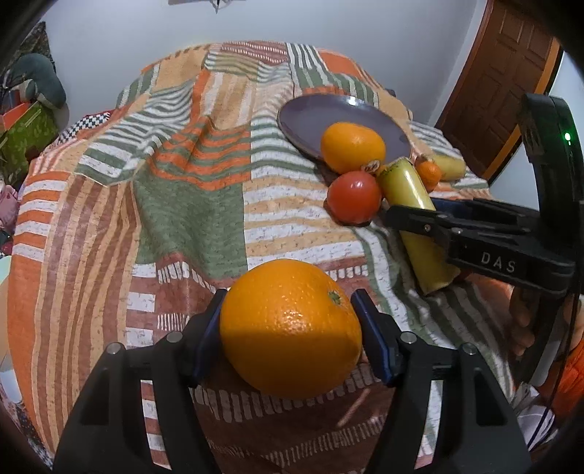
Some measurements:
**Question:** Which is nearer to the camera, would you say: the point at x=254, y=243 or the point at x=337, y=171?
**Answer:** point at x=254, y=243

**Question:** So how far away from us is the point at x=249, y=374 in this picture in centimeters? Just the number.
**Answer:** 7.3

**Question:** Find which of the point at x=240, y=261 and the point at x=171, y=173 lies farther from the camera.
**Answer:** point at x=171, y=173

